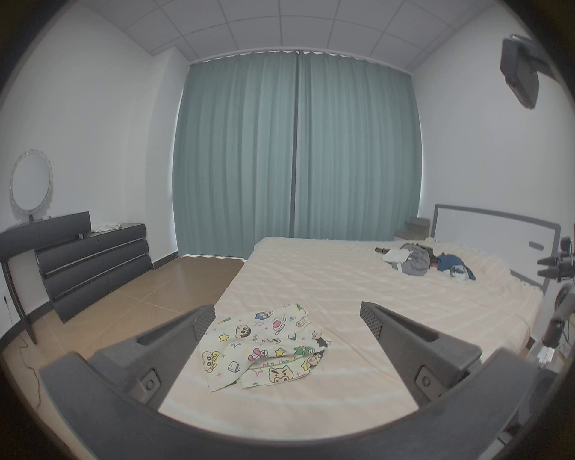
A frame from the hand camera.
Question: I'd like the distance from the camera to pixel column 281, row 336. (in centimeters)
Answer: Roughly 35.3 cm.

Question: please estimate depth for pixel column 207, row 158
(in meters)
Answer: Roughly 1.652 m from the viewpoint.

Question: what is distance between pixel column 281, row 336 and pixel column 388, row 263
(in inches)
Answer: It's about 34.2 in.

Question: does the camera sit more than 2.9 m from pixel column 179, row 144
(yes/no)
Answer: No.

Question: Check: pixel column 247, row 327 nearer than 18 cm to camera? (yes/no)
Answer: No.

